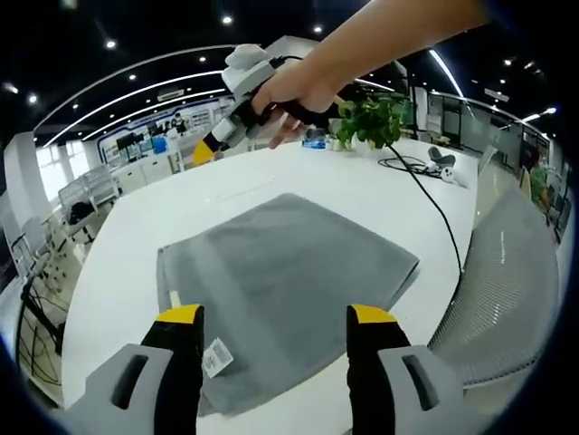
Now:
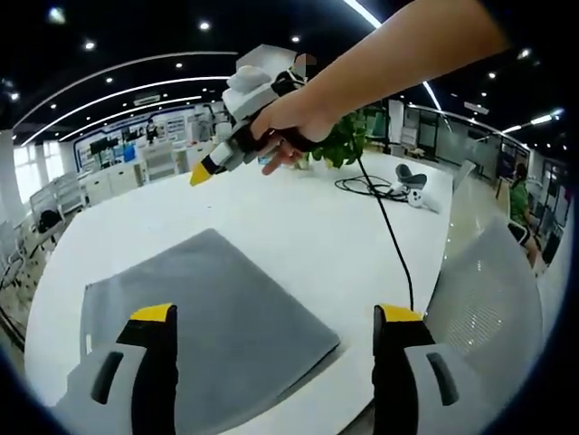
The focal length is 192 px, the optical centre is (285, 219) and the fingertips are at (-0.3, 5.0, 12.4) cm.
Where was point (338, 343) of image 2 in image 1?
[417, 262]
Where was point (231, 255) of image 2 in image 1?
[310, 209]
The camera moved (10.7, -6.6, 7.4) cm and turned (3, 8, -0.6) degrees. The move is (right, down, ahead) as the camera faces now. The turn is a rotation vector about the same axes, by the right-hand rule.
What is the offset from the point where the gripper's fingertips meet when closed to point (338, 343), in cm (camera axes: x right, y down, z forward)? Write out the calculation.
In image 1: (417, 262)
Lens distortion: too large to triangulate
Estimated depth ≈ 19.0 cm
Right of the camera ≈ 6.5 cm
Down from the camera ≈ 15.0 cm
From the fingertips = (right, down, depth) − fingertips = (6.5, 15.0, 19.0) − (-0.3, 5.0, 12.4) = (6.8, 10.0, 6.6) cm
Would closing now pinch that exact spot? no
